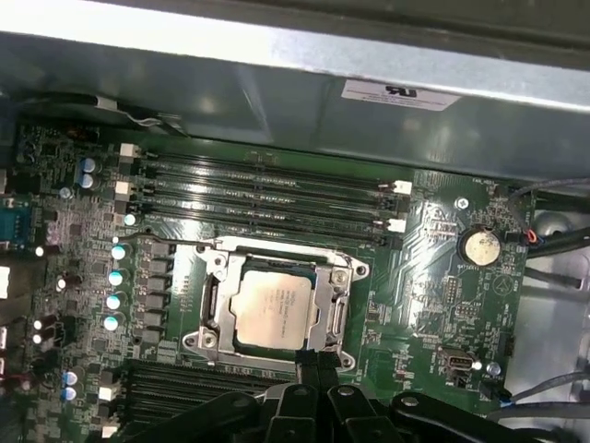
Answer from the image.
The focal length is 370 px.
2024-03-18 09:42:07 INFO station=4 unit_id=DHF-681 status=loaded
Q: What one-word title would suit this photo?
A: Motherboard
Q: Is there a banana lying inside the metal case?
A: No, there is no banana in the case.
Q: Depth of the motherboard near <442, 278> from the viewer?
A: 21.7 centimetres.
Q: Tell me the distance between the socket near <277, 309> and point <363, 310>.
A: 5.2 centimetres.
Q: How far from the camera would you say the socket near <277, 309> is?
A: 21.0 centimetres.
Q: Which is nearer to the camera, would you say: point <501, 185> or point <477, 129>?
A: Point <477, 129>.
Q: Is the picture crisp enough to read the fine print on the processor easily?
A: No, the image is too soft and low in resolution to read the fine print easily.
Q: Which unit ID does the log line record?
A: DHF-681
